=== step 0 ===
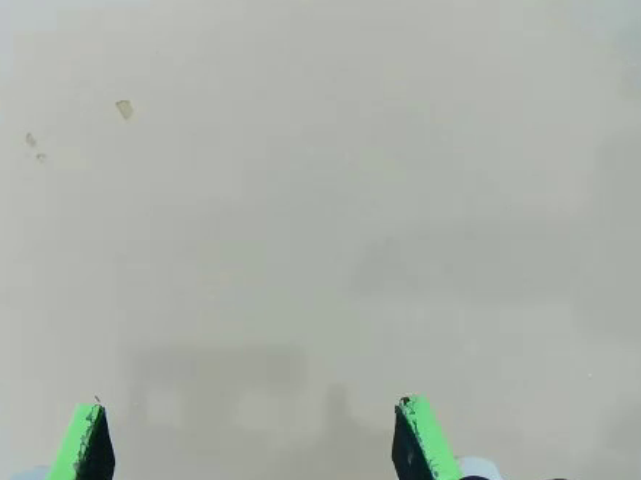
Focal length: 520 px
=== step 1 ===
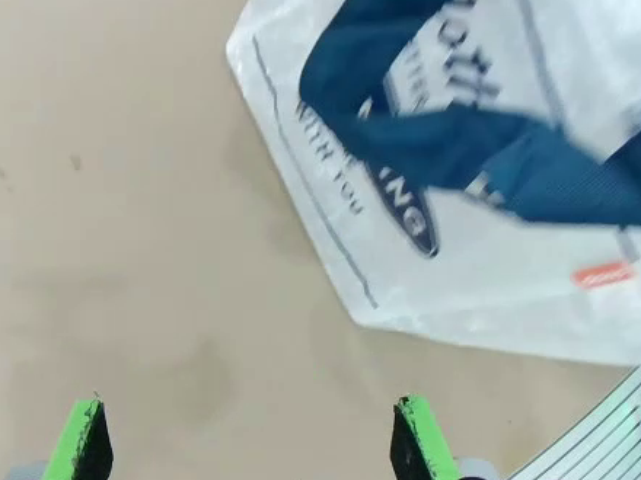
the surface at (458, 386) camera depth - 41.1 centimetres.
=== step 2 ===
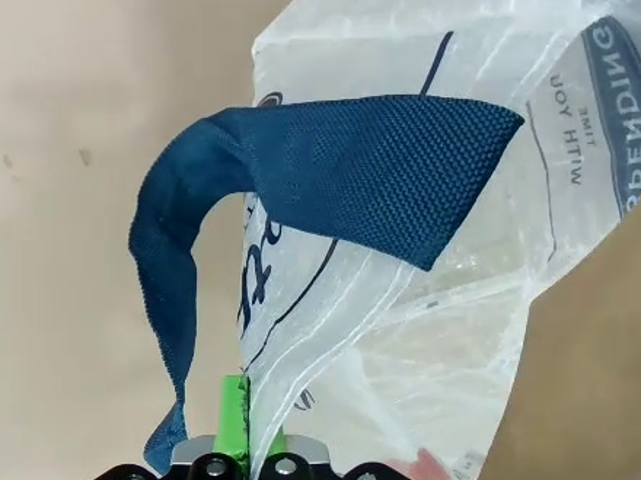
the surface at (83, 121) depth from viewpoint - 33.9 centimetres.
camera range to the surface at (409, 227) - 11.9 centimetres.
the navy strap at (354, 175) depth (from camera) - 12.6 centimetres.
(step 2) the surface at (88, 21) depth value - 32.4 centimetres.
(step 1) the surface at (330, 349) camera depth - 39.0 centimetres.
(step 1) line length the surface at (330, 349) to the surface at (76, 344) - 18.9 centimetres.
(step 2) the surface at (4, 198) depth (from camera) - 33.5 centimetres.
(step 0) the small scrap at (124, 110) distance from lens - 26.8 centimetres.
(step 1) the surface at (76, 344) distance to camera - 34.8 centimetres.
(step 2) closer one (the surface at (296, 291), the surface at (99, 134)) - The surface at (296, 291).
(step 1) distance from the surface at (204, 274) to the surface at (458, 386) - 22.3 centimetres.
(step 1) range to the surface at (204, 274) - 37.2 centimetres.
